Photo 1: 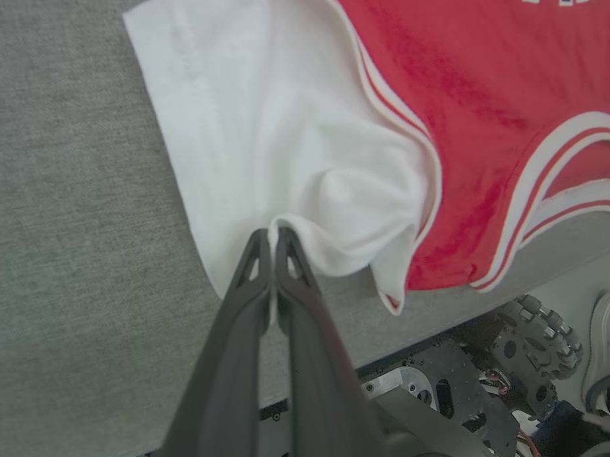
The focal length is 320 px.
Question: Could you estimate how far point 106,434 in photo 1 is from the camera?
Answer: 115 mm

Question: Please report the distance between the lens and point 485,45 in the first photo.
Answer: 155 mm

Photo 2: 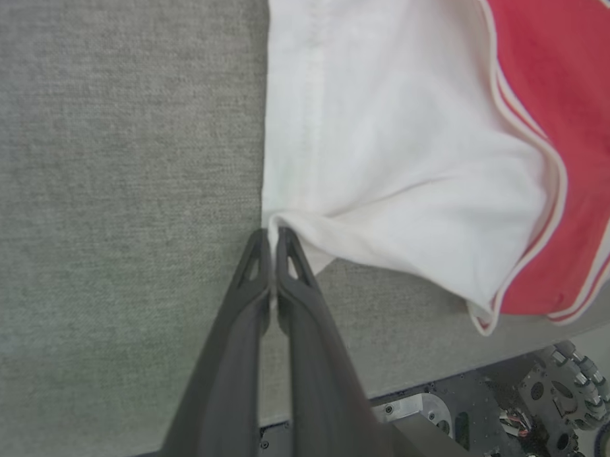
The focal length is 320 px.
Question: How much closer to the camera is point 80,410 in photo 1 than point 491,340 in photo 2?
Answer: 60 mm

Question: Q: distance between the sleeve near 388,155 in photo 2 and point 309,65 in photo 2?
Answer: 42 mm

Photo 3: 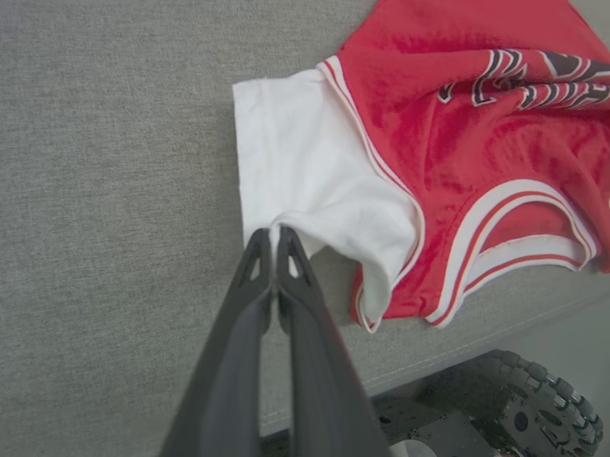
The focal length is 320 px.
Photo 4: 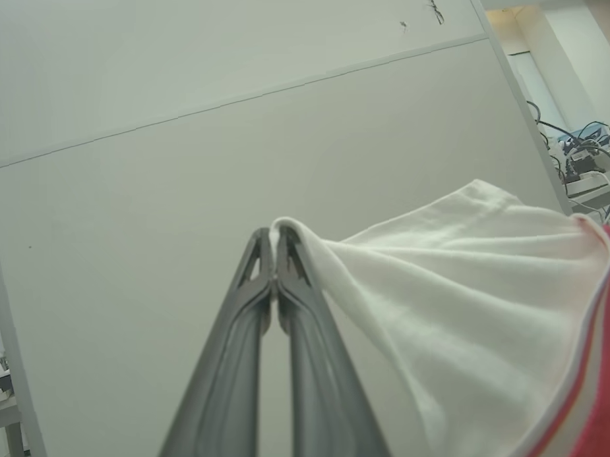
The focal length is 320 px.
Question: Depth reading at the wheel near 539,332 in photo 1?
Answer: 428 mm

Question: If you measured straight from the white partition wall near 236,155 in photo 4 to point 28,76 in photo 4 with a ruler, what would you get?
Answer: 435 mm

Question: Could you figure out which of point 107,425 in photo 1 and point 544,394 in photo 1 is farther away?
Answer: point 544,394 in photo 1

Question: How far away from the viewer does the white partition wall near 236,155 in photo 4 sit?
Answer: 602 mm

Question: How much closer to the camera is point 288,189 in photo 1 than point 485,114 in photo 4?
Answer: 617 mm

